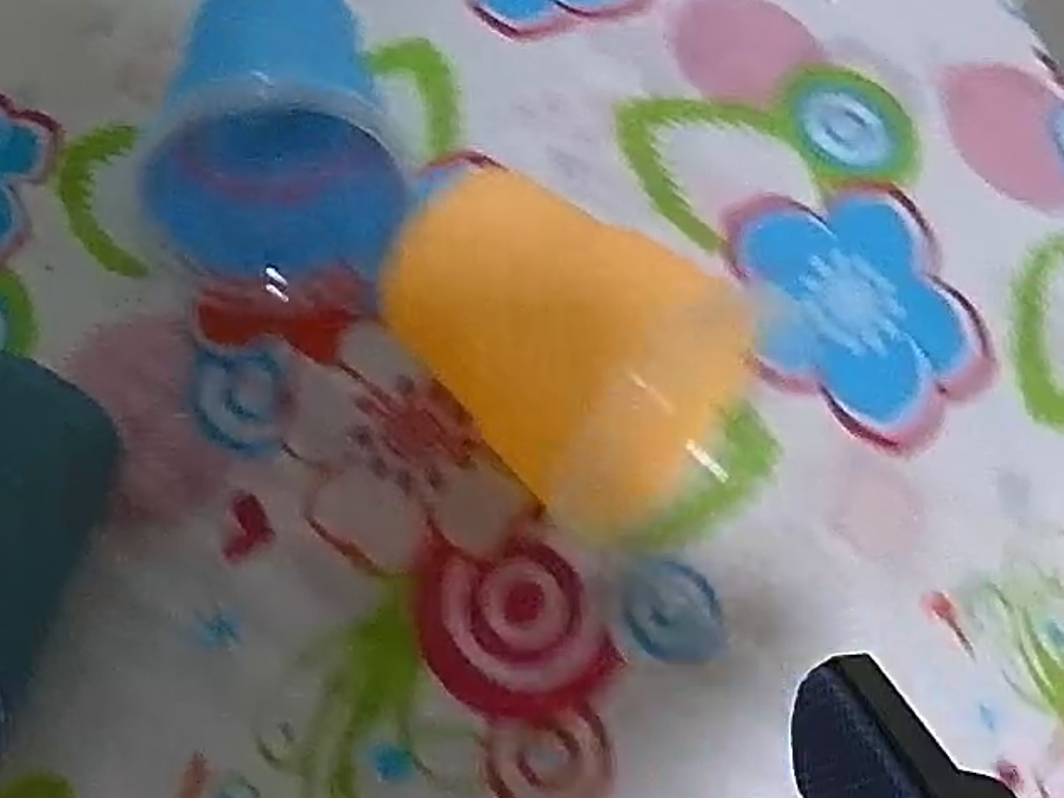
Quick one: is the yellow cup at 594,355 under 9 cm wide?
yes
Between the yellow cup at 594,355 and the blue cup at 267,164, which is further from where the shot was taken?
blue cup
